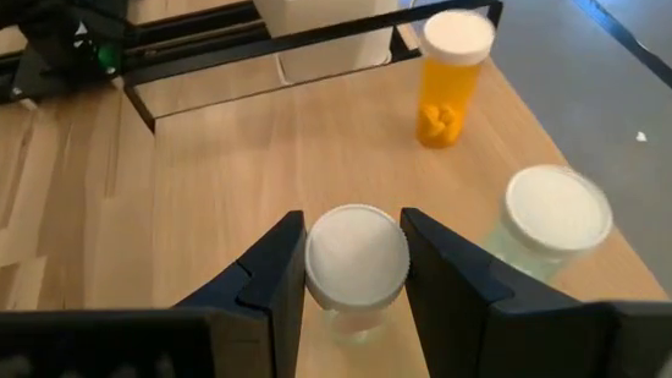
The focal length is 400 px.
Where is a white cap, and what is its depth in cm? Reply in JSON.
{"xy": [325, 258], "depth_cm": 9.5}
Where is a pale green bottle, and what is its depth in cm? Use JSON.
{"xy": [552, 222], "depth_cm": 10.1}
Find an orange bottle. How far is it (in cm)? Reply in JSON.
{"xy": [452, 77], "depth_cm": 16.0}
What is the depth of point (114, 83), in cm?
46.0
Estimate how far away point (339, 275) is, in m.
0.09
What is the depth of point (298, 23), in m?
0.32
